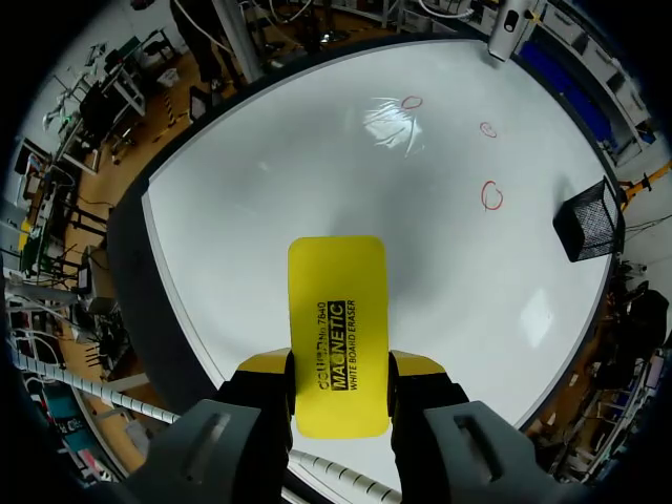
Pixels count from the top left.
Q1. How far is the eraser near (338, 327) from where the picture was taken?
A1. 9.4 centimeters

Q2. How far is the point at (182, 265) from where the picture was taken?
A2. 20.1 centimeters

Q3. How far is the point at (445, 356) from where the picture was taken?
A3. 17.7 centimeters

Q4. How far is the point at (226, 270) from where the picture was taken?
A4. 19.9 centimeters

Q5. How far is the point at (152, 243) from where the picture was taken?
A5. 20.8 centimeters

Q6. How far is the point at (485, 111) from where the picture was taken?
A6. 22.7 centimeters

